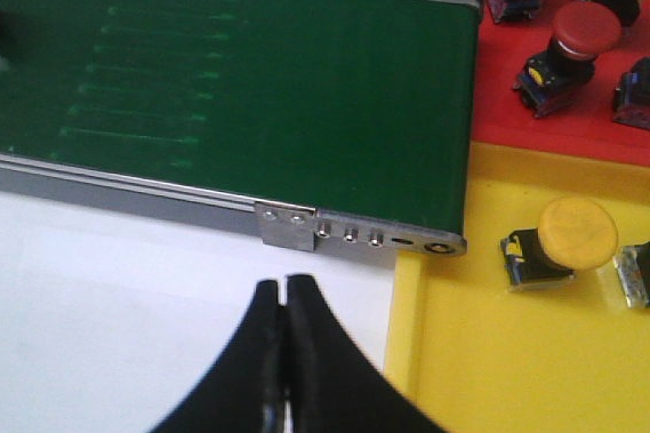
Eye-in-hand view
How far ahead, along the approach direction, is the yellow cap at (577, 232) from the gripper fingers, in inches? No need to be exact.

about 6 in

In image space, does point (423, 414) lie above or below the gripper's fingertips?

below

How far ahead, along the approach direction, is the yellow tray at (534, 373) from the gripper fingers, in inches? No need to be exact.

about 7 in

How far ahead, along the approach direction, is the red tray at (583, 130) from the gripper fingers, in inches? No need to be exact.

about 11 in

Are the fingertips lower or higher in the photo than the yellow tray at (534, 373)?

higher

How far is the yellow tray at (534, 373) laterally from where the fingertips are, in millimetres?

right by 141 mm

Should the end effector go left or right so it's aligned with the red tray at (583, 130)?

right

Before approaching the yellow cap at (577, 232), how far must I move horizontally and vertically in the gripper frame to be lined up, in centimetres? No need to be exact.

right by 14 cm and down by 6 cm

